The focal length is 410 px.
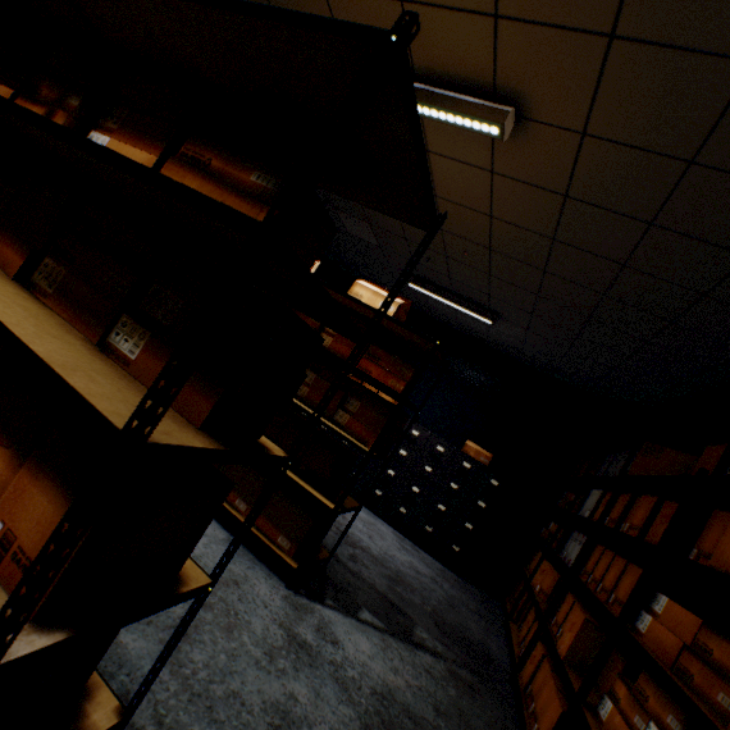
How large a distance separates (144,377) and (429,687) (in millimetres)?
2494

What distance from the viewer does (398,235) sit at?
4.50 meters

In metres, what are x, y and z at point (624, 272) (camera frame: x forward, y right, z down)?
(2.91, 1.83, -0.66)

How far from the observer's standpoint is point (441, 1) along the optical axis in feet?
6.20

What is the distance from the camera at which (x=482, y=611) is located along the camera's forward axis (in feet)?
14.2

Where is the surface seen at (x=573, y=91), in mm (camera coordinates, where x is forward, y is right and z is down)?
(1925, 976, -1285)

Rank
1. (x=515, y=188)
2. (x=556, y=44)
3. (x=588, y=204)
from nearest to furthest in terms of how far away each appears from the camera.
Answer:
1. (x=556, y=44)
2. (x=588, y=204)
3. (x=515, y=188)

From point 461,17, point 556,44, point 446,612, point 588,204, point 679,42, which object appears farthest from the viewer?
point 446,612

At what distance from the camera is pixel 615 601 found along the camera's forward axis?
235cm

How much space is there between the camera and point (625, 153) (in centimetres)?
206

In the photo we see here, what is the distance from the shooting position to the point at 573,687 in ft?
6.92

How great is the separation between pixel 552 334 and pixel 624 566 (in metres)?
2.69

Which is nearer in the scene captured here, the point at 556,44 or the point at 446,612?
the point at 556,44

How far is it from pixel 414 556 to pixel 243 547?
8.88 ft

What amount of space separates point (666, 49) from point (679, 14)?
126mm

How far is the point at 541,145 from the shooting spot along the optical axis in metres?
2.31

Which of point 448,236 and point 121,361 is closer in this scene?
point 121,361

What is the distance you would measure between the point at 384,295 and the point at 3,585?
95.8 inches

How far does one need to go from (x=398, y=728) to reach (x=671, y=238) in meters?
2.96

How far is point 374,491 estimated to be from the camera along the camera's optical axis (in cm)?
559

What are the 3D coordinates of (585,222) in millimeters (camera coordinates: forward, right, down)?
(2670, 1435, -931)

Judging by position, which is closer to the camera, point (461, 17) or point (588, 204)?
point (461, 17)

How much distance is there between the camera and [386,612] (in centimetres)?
297
